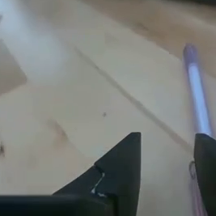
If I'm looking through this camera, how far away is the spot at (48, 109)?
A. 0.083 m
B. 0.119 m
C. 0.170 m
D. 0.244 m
C

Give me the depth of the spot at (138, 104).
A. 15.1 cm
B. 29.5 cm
A

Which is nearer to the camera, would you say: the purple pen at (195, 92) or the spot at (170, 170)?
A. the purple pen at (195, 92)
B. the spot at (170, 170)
B

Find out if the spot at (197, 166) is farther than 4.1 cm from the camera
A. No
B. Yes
B

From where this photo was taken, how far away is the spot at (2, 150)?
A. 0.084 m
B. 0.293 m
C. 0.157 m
C

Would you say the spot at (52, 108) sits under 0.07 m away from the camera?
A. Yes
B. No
B

